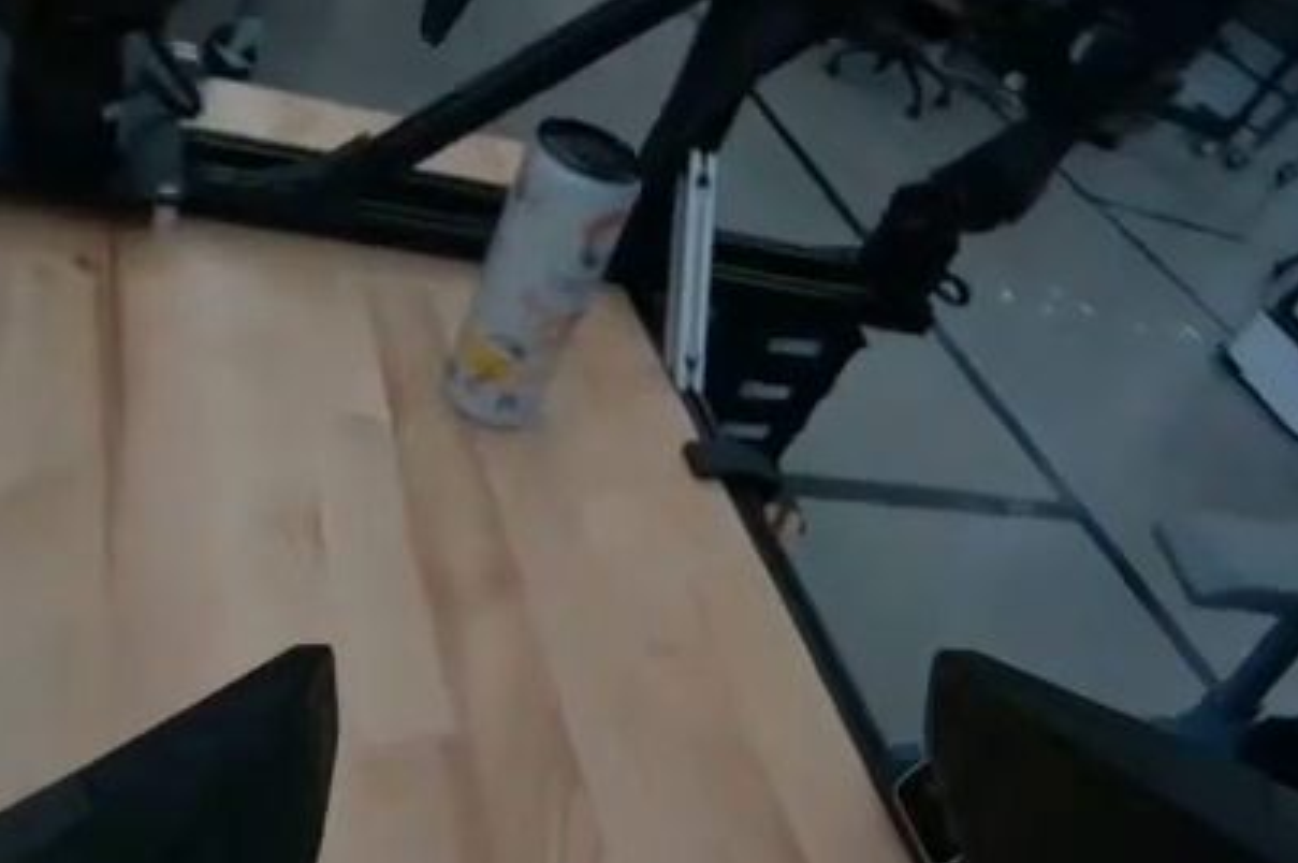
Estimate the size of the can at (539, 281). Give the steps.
True span: about 16.2 cm
Opposite edges: (485, 424), (598, 130)
Span in the image = sqrt((598 - 485)^2 + (424 - 130)^2) = 315 px
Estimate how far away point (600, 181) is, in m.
0.479
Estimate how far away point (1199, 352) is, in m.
3.588
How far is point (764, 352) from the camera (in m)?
0.816
